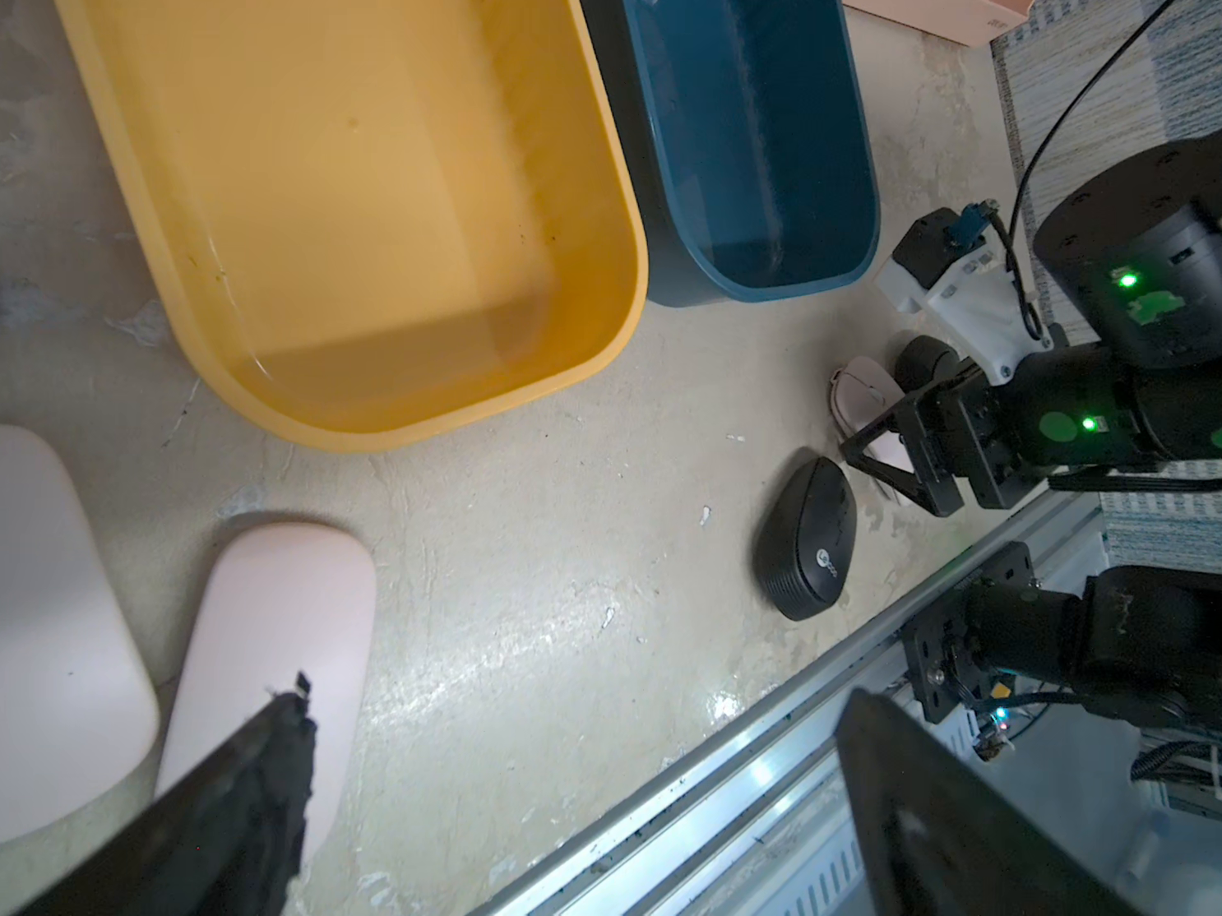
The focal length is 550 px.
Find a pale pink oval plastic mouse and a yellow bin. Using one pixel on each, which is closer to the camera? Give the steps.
Pale pink oval plastic mouse: pixel (288, 599), depth ≈ 19.7 cm
Yellow bin: pixel (348, 99), depth ≈ 22.8 cm
Depths: 19.7 < 22.8
Answer: pale pink oval plastic mouse
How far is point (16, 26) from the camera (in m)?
0.181
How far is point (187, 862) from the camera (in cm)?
6.7
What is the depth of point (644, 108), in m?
0.236
